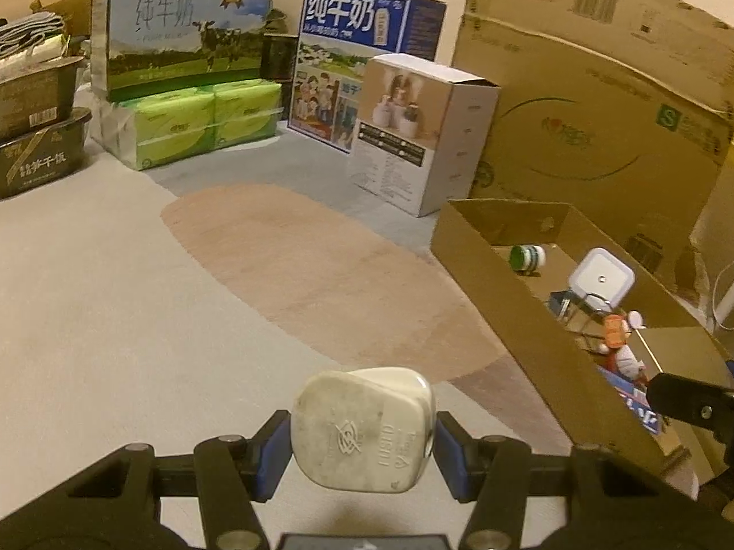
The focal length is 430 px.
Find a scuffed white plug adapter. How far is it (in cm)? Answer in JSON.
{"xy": [362, 431], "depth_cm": 13.3}
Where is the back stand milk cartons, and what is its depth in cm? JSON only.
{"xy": [182, 28], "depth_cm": 47.9}
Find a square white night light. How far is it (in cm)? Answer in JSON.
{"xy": [602, 281], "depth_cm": 42.7}
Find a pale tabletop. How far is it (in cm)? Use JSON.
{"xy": [90, 326], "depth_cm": 30.6}
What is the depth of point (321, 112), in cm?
65.9
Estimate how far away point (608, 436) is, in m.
0.268
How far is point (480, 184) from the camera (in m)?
0.596
